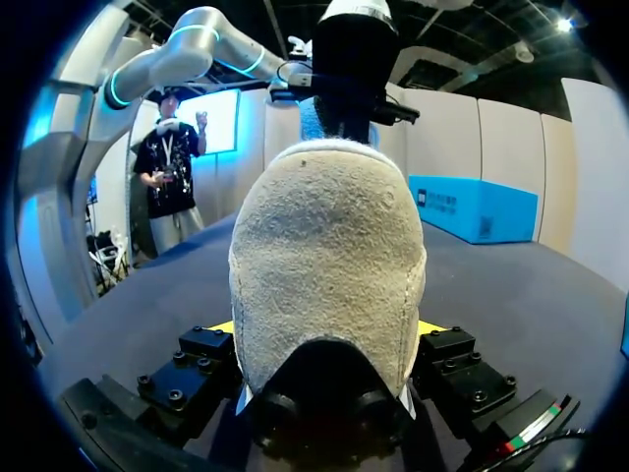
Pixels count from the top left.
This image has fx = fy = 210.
Relative to pixel x=456, y=162, pixel x=442, y=89 is further back by 78.7 inches.
In this image, the depth of pixel x=217, y=323 is roughly 6.2 inches.
The distance separating pixel x=399, y=379 and pixel x=172, y=351 is roughly 6.5 inches.
Measured point to point, pixel x=232, y=202 and pixel x=442, y=89 are 215.9 inches apart.
In this photo, of pixel x=172, y=351 and pixel x=429, y=322, the more distant one is pixel x=429, y=322.
